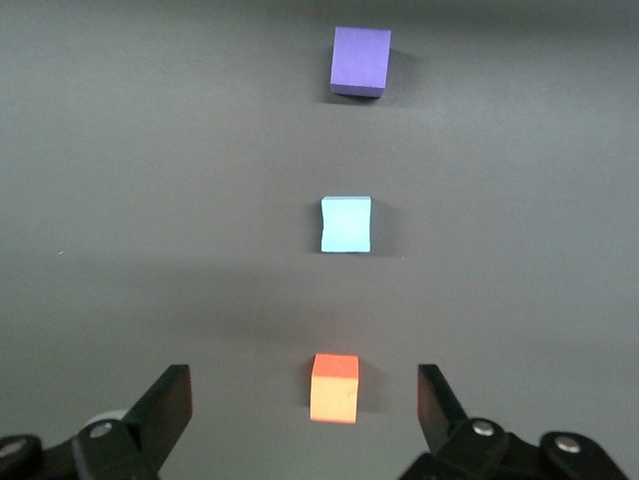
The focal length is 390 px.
At what distance from the camera does the orange block near 335,372 appear? -> 51.2 centimeters
Longest visible extent of the orange block near 335,372? -> 8.4 centimeters
Which is nearest the camera out of the purple block near 360,49 and the light blue block near 346,214? -> the purple block
How wide is the orange block near 335,372, for grasping purposes? -> 5.9 centimeters
Using depth, how far is the orange block near 335,372 from the purple block near 360,49? -> 39.5 centimeters
Determine whether the purple block near 360,49 is narrower than 4.3 centimeters. -> no
Give your best guess for how wide the light blue block near 346,214 is. -> 5.8 centimeters
